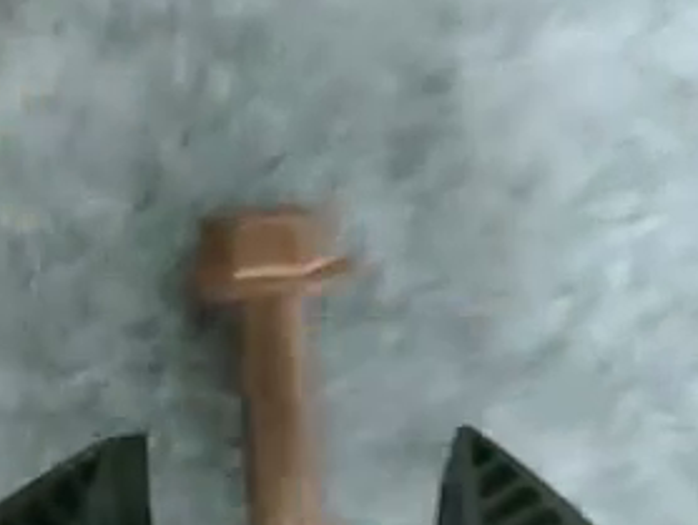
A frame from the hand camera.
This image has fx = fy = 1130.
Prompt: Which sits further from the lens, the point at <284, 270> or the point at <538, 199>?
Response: The point at <538, 199>

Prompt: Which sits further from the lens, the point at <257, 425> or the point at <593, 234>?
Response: The point at <593, 234>

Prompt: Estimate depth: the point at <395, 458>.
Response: About 0.16 metres

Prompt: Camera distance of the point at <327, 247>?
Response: About 0.15 metres

